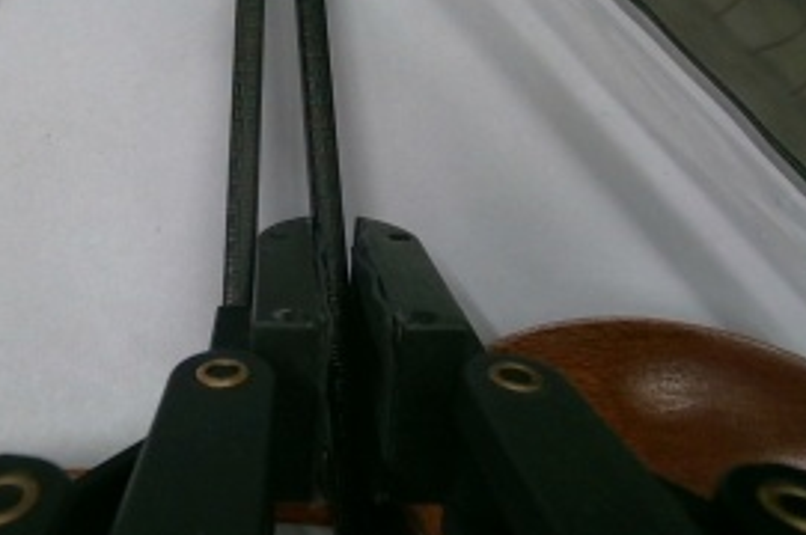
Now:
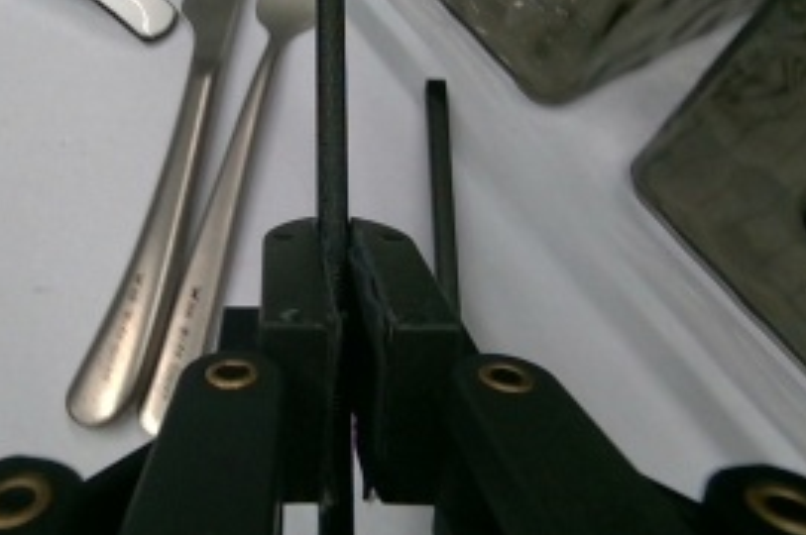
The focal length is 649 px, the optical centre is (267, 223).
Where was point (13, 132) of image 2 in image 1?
out of view
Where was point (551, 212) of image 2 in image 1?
out of view
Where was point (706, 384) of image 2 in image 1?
[567, 86]
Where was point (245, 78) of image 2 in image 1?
out of view
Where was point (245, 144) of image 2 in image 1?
out of view
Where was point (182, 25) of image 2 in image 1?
out of view
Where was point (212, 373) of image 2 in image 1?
on the gripper
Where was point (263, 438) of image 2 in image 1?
on the gripper
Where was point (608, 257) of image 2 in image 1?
out of view
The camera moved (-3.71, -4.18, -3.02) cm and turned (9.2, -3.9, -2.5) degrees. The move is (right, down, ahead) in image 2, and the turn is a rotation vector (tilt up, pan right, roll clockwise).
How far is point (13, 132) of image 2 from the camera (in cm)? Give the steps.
Match in image 1: out of view, so can't triangulate
Estimated depth ≈ 20.1 cm
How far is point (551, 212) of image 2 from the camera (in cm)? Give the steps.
Match in image 1: out of view, so can't triangulate
Estimated depth ≈ 17.4 cm
